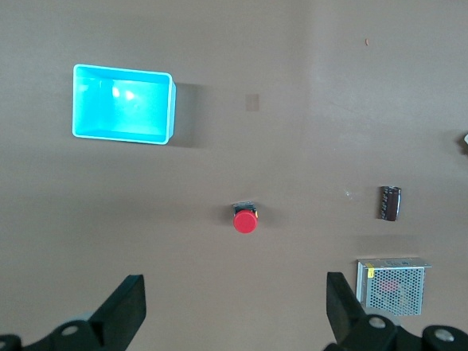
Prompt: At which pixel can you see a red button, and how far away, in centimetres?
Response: <245, 219>, 49.8 cm

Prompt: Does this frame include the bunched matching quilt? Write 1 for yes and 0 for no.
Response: 0

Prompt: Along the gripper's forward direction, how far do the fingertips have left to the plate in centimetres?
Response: Plate not visible.

